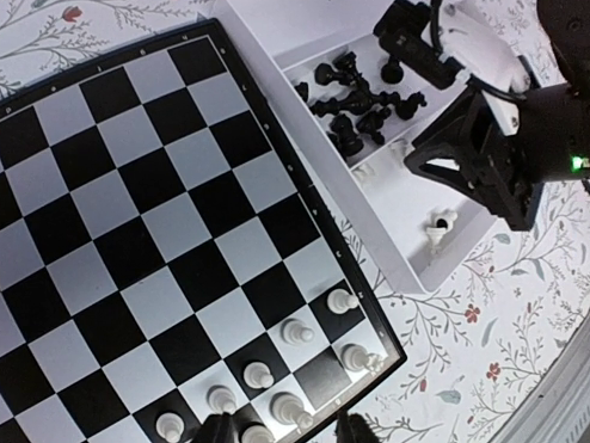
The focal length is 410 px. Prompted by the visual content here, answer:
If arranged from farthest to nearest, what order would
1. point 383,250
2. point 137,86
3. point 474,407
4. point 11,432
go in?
1. point 474,407
2. point 383,250
3. point 137,86
4. point 11,432

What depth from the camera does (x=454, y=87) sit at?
35.8 centimetres

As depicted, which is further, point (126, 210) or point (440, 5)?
point (126, 210)

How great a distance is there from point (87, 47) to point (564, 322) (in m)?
0.520

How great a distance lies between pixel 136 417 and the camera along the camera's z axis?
0.654 ft

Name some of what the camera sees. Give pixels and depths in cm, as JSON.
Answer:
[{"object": "board", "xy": [85, 242], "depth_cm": 20.7}]

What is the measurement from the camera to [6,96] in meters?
0.215

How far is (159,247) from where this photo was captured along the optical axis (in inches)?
8.79

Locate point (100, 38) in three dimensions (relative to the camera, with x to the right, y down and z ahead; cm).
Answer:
(-13.7, -13.0, 24.6)

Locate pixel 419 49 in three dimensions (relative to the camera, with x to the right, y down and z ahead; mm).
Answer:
(66, -90, 194)

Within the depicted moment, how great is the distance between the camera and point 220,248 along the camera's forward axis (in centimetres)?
23.7

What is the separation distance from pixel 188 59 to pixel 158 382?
0.204 meters

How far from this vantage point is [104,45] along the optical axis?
9.72 inches

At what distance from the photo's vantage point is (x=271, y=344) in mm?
237

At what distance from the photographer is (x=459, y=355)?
310 millimetres

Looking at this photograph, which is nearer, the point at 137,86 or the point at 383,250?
the point at 137,86

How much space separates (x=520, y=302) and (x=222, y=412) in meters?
0.297

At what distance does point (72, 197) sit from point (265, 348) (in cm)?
14.4
